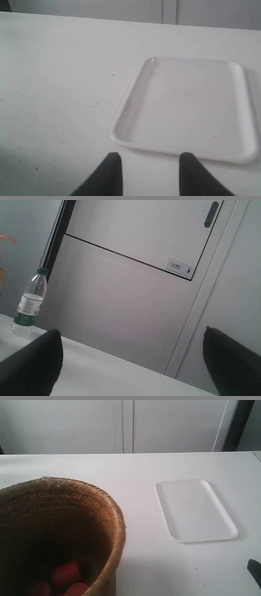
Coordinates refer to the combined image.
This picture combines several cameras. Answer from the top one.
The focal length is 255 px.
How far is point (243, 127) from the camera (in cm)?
34.6
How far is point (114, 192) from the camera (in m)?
0.090
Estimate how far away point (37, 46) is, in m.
0.600
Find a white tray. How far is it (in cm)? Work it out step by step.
Pixel: (187, 110)
Opposite edges: (127, 97), (254, 115)
Apparent size = sqrt((254 - 127)**2 + (115 - 97)**2) = 128 px
Physical size ~ 19.1 cm
Depth = focal length * physical size / apparent size = 255 * 19.1 / 128 = 38.1 cm
